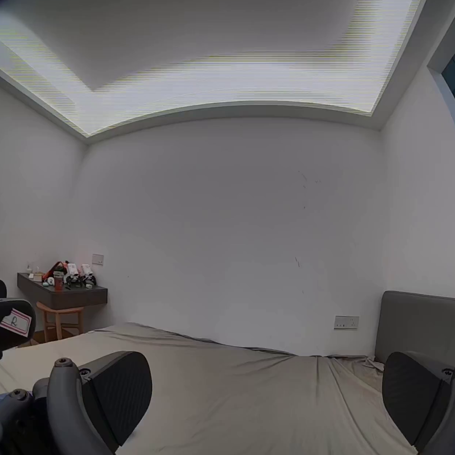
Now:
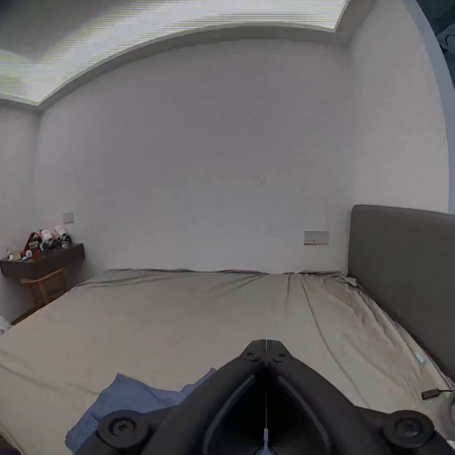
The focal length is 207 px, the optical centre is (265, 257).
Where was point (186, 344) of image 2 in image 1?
[216, 422]
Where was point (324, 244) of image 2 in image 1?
[353, 329]
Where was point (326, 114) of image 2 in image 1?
[361, 200]
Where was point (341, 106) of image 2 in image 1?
[375, 192]
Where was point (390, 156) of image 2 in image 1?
[422, 244]
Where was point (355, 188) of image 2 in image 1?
[385, 274]
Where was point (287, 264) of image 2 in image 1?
[315, 347]
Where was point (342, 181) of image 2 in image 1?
[374, 268]
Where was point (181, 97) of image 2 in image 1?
[227, 169]
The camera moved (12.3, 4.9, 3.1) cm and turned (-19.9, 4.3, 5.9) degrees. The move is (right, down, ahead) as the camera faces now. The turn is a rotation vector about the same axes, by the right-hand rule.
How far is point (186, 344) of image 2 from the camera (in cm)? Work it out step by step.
Same point in image 1: (216, 422)
Lens distortion: too large to triangulate
Depth ≈ 69.2 cm
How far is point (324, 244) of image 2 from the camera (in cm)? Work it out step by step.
Same point in image 1: (353, 329)
Lens distortion: too large to triangulate
Depth ≈ 142.9 cm
